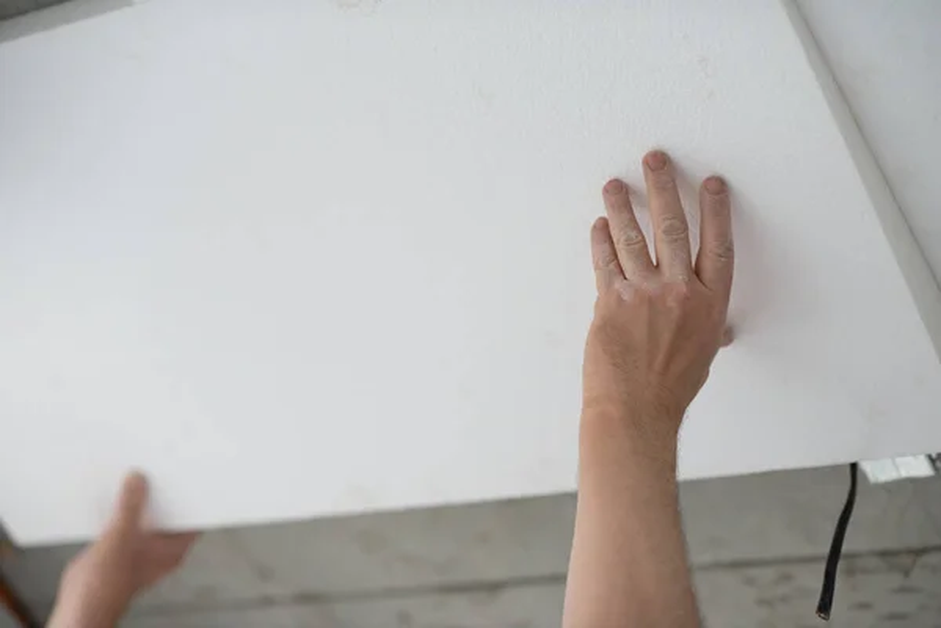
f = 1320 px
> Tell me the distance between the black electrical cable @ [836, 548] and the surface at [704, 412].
~180 millimeters
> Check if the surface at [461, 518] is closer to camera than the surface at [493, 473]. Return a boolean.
false
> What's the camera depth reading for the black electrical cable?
The black electrical cable sits about 1004 millimeters away.
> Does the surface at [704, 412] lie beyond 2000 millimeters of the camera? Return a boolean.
false
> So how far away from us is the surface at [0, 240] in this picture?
It's 950 millimeters away.
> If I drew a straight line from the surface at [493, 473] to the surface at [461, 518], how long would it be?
roughly 208 millimeters
